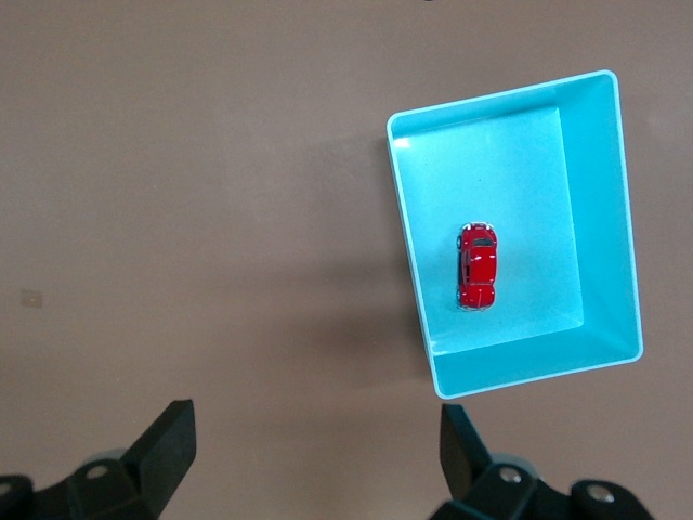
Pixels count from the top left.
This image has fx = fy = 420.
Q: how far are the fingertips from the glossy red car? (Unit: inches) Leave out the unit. 15.8
